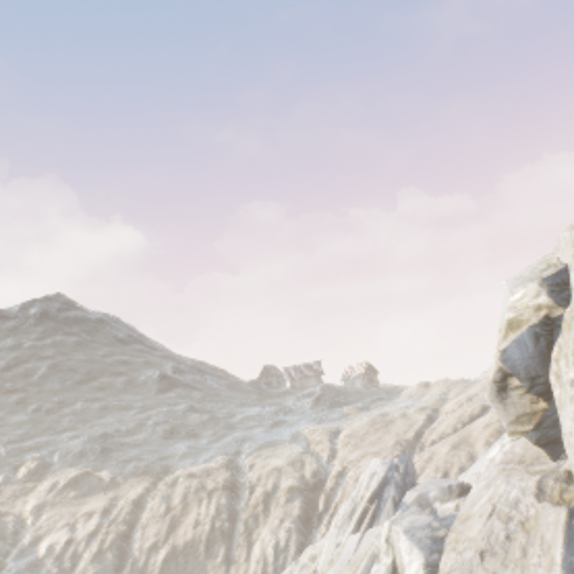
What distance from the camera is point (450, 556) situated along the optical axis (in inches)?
1247

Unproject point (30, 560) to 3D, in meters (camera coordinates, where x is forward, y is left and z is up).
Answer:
(54.24, 21.53, -23.06)

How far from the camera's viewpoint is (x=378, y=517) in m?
40.3

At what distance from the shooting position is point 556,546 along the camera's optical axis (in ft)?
87.1

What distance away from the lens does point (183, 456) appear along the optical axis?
246ft

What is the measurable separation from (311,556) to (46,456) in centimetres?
4405

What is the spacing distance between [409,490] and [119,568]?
26.4 meters

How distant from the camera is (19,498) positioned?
67695mm

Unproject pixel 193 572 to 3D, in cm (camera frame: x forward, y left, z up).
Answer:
(5030, 725, -2228)

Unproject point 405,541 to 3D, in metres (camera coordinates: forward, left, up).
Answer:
(34.24, -6.14, -13.45)

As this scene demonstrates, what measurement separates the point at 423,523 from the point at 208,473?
1328 inches

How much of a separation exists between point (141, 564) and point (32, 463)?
2977 cm

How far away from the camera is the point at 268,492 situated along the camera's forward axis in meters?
58.2

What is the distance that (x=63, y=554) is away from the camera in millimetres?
55011

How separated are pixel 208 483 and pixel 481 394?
94.1 ft

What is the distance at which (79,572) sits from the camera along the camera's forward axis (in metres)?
51.6

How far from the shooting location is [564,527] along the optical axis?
2677cm
